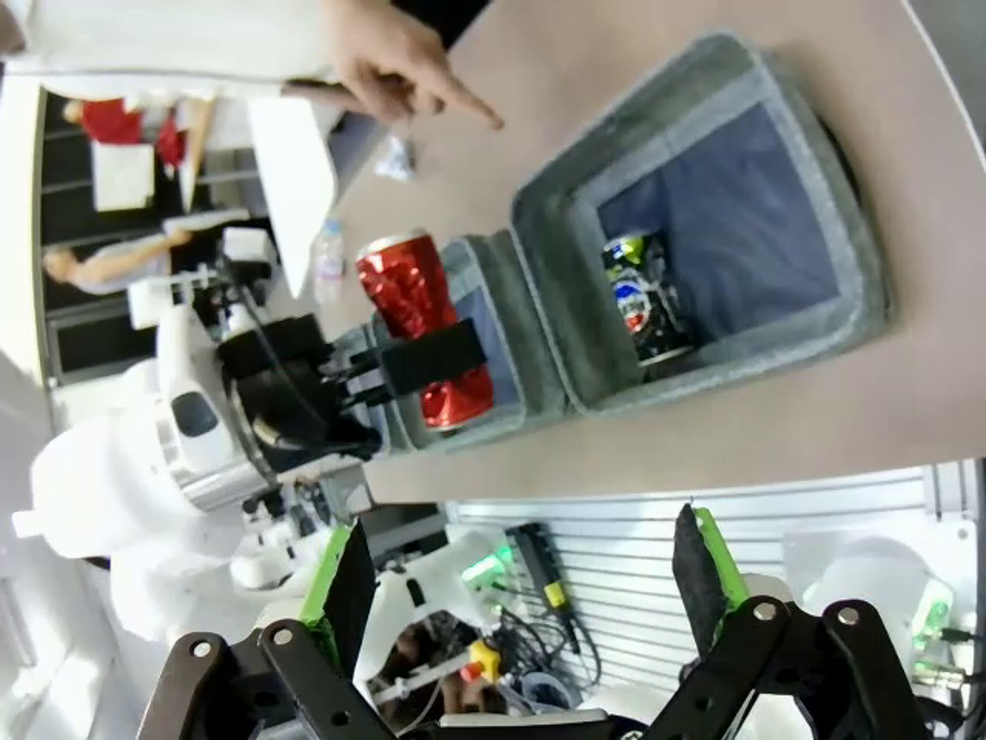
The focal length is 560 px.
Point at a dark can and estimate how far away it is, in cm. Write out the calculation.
Location: (635, 258)
Edge pixels: (628, 234), (666, 359)
Apparent size = √((666 − 628)² + (359 − 234)²) = 131 px
Physical size ≈ 11.2 cm
Distance from the camera = focal length × physical size ÷ apparent size = 560 × 11.2 ÷ 131 = 47.9 cm
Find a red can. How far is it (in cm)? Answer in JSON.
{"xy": [402, 273], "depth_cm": 33.7}
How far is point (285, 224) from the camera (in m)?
1.765
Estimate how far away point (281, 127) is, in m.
1.698
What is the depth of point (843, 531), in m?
0.509
